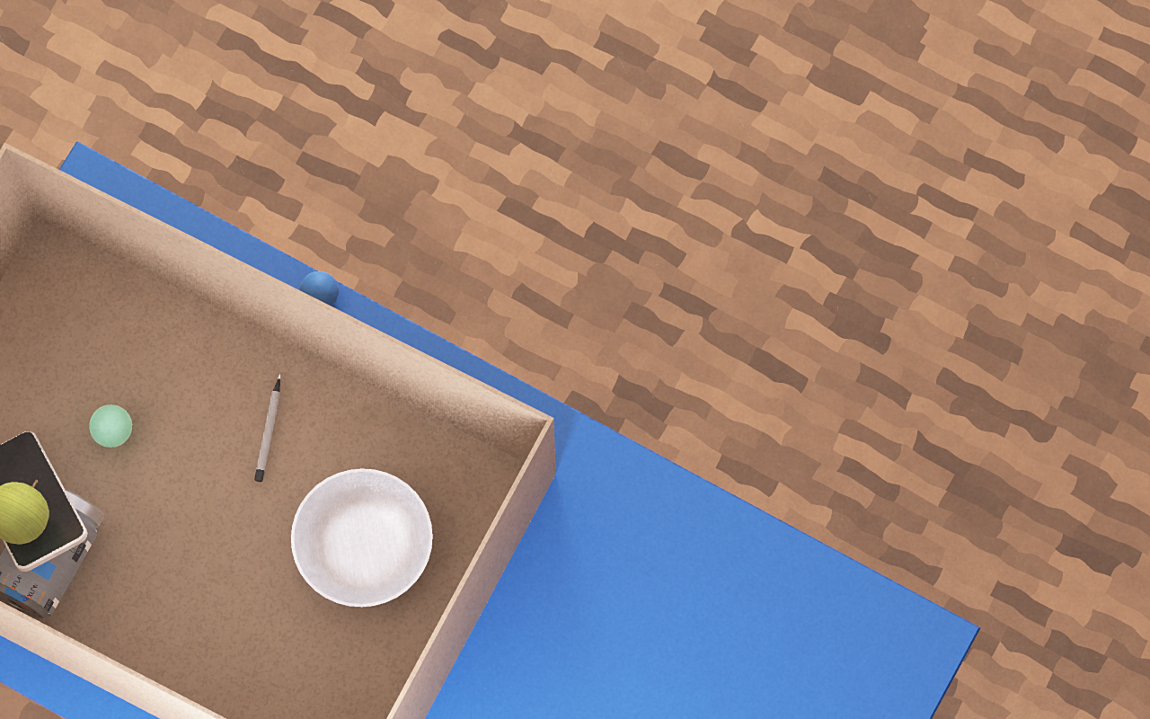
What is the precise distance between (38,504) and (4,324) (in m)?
0.267

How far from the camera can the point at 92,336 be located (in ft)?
12.610

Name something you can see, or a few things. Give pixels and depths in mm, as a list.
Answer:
- pen [268,431]: 3807 mm
- ball [321,287]: 3818 mm

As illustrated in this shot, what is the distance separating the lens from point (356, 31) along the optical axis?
4.849 meters

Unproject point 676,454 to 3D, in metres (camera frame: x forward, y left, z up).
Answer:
(4.696, -0.126, -0.117)

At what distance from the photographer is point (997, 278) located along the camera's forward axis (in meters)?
4.756

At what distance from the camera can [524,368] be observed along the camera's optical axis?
4727 mm

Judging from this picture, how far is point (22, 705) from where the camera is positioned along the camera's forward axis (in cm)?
461.4

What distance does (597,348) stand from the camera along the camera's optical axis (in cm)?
473.3

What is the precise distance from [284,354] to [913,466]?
1120 millimetres

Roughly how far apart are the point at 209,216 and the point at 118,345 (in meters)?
0.165

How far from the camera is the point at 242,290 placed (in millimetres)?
3728

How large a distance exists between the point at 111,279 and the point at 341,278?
3.011 feet

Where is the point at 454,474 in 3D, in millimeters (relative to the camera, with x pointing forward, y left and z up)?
(3803, 121, -115)

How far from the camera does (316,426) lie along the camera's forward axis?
12.523 ft

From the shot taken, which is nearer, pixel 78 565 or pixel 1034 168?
pixel 78 565

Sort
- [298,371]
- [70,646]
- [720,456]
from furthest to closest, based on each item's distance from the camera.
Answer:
[720,456] → [298,371] → [70,646]
